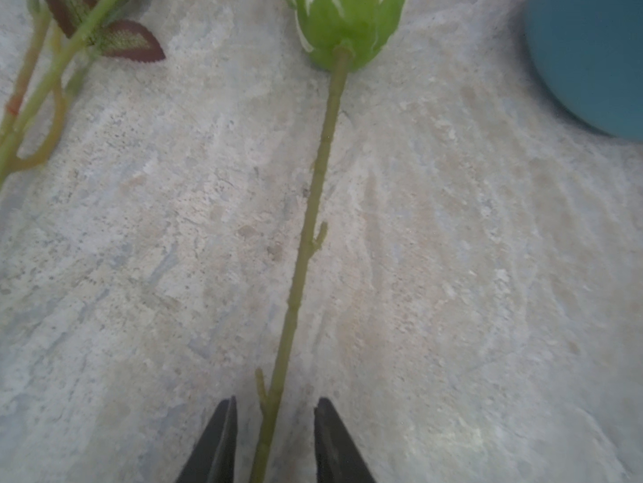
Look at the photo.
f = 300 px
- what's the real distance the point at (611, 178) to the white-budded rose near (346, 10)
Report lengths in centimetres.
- 13.9 cm.
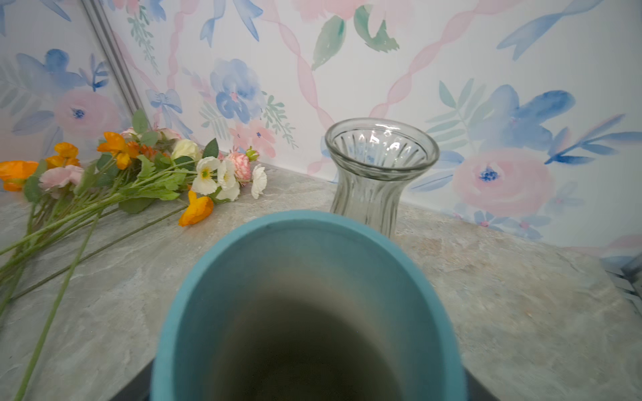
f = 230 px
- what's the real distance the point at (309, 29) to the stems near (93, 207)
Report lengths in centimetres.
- 47.4 cm.
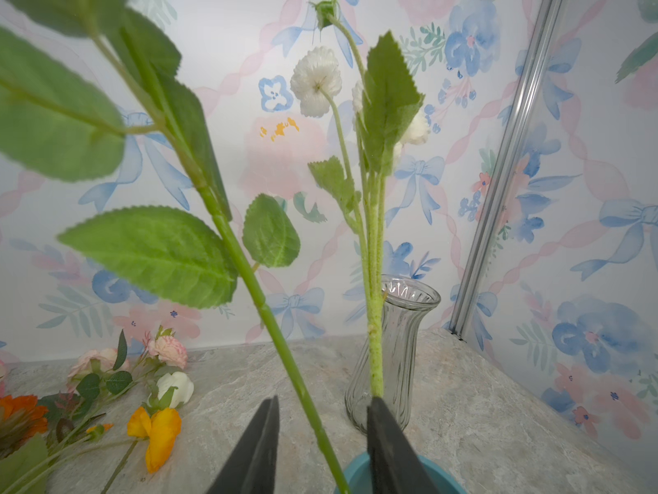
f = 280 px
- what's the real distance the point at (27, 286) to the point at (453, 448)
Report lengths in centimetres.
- 71.0 cm.
